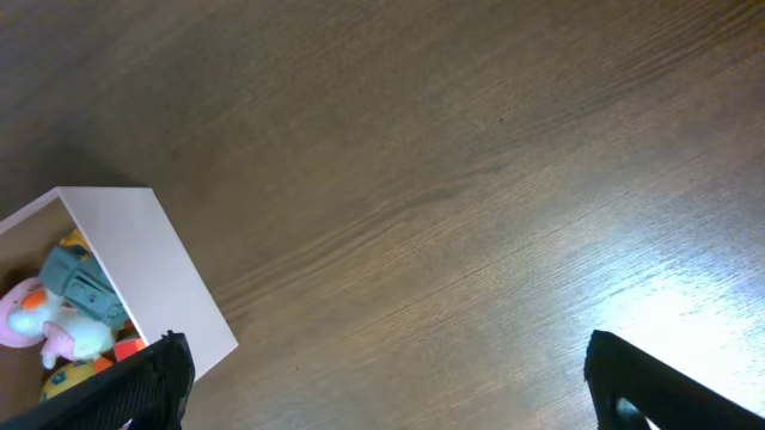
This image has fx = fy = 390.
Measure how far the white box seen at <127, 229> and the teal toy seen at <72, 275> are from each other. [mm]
Around 60 mm.
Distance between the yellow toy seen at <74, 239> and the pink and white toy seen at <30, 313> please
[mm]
Around 92 mm.
